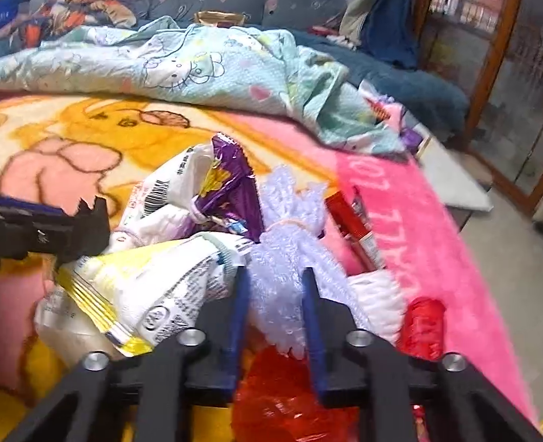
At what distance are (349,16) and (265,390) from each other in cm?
259.2

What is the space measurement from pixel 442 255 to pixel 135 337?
287mm

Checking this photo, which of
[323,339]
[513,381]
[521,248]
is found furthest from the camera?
[521,248]

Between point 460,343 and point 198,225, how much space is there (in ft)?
0.720

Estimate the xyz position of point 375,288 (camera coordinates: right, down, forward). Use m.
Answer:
(0.053, 0.035, 0.153)

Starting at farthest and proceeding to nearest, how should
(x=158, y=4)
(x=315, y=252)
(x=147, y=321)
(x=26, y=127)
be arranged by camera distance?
1. (x=158, y=4)
2. (x=26, y=127)
3. (x=315, y=252)
4. (x=147, y=321)

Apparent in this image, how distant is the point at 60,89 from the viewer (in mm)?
418

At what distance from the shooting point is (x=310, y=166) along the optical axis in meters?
0.370

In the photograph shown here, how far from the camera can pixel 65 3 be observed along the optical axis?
125.3cm

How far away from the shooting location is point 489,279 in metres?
1.104

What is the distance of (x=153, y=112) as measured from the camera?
40.7 centimetres

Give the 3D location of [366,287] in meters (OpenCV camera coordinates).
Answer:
(0.048, 0.034, 0.153)

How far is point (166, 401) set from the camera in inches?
2.29

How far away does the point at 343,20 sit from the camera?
2.064 m

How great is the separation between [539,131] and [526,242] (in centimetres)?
85.5

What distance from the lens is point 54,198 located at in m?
0.242

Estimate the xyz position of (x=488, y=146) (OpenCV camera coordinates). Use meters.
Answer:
(1.684, -0.552, 1.969)

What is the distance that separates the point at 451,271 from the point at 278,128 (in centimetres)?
29.8

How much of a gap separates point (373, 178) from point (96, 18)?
1879mm

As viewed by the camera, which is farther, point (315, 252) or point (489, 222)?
point (489, 222)

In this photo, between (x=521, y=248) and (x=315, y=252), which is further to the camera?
(x=521, y=248)

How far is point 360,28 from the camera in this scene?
202.3 cm

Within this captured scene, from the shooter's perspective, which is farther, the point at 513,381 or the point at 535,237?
the point at 535,237
